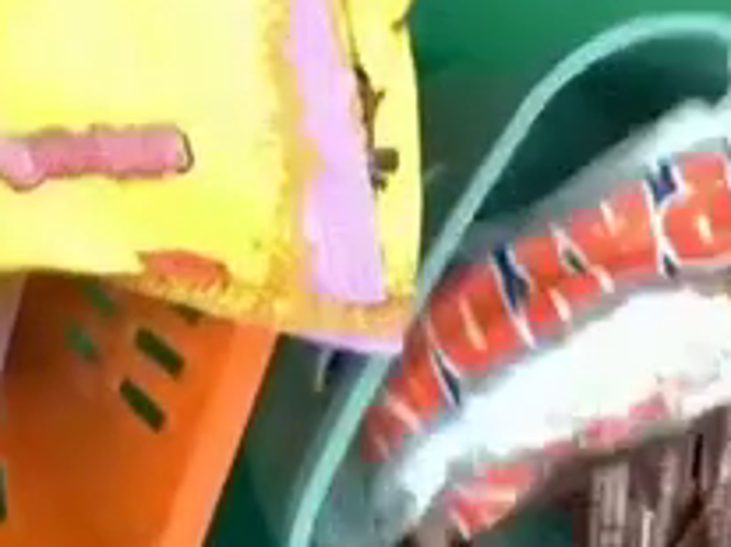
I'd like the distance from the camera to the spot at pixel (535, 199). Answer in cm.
about 16.5 cm
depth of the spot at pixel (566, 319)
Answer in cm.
about 15.6 cm
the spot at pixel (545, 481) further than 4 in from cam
yep
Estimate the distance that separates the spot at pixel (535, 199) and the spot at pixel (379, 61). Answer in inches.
about 2.2 in
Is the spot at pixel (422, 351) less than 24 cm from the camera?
yep
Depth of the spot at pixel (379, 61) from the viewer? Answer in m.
about 0.113 m
